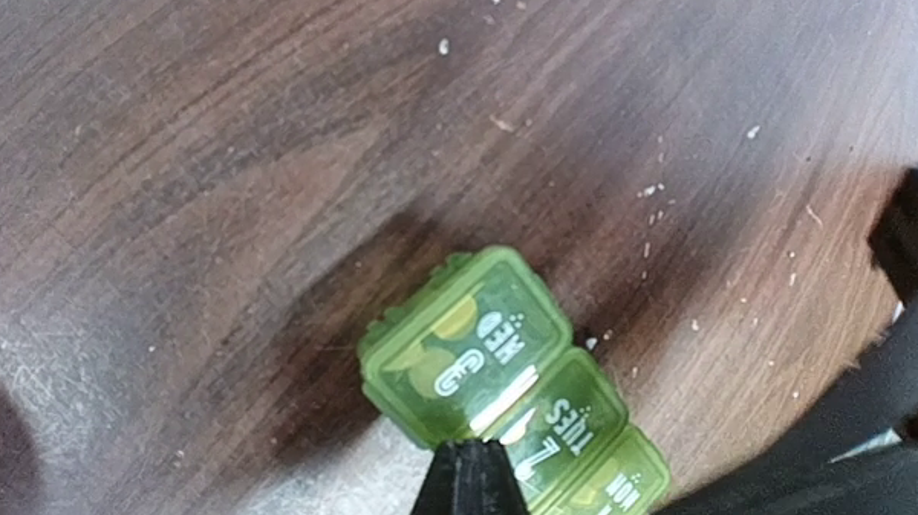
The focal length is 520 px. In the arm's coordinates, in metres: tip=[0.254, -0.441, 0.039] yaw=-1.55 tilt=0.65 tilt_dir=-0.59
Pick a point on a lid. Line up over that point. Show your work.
Lid: pixel (453, 358)
Going straight down, the gripper lands at: (423, 420)
Error right in the image ≈ -0.002 m
Error up in the image ≈ 0.022 m
Image right, in the arm's axes = (cos(yaw), sin(yaw)) = (cos(-1.55), sin(-1.55)) = (0.021, -1.000)
Image up, in the arm's axes = (-sin(yaw), cos(yaw)) = (1.000, 0.021)
Move = error right × image right + error up × image up = -0.002 × (0.021, -1.000) + 0.022 × (1.000, 0.021) = (0.022, 0.002) m
New position = tip + move = (0.254, -0.441) + (0.022, 0.002) = (0.276, -0.439) m
Distance to move = √(0.022² + 0.002²) = 0.022 m
Lined up to begin with (within 0.02 m)? 0.022 ≥ 0.02, so no
